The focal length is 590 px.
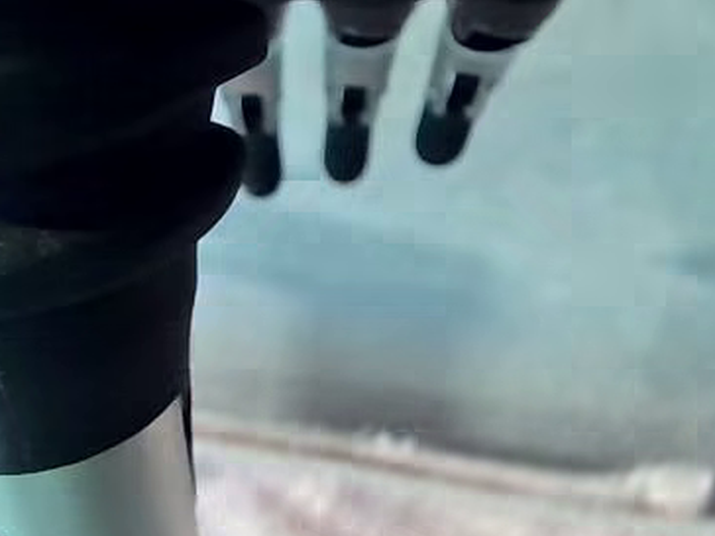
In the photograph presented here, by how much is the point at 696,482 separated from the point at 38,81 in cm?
27.6

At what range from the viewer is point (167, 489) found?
3.13 inches

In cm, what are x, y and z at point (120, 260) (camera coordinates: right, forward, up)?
(-2.2, 5.3, 0.1)

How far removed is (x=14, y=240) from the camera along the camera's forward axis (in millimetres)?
48

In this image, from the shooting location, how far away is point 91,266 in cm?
5.2

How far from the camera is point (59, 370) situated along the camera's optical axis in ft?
0.193

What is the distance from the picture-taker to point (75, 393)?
2.42 inches

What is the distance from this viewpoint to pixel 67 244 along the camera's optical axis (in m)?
0.050

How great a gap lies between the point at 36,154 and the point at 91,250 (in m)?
0.011

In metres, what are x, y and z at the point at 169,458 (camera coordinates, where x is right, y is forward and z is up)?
(-0.025, 0.077, -0.025)

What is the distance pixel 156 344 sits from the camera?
0.066 meters

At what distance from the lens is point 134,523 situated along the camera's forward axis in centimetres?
7.7

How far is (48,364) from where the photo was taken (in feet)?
0.190

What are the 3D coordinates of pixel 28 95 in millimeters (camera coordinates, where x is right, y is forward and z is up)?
(-24, 41, 13)
